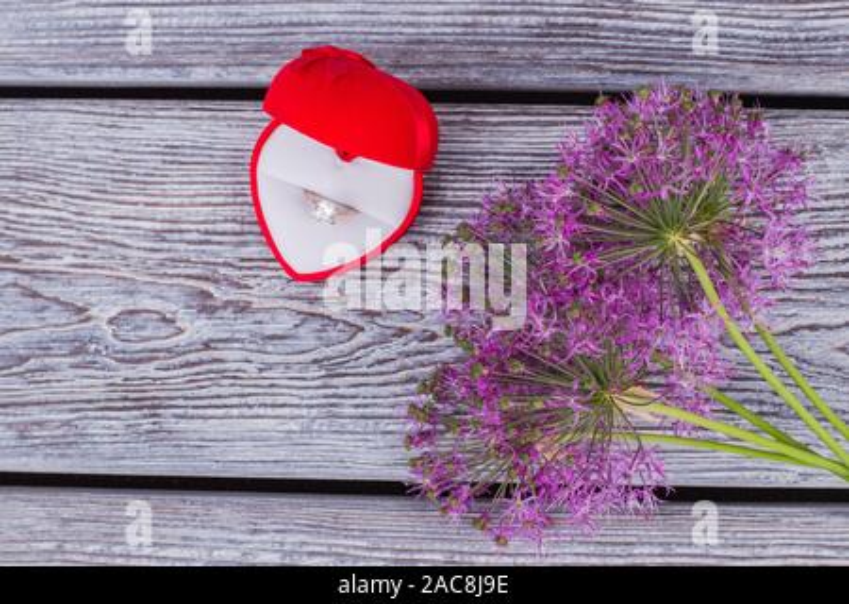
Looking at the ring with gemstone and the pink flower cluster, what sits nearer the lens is the pink flower cluster.
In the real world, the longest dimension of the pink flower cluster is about 14.5 cm.
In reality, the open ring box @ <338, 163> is 5.7 cm wide.
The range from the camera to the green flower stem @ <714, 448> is 40.0 cm.
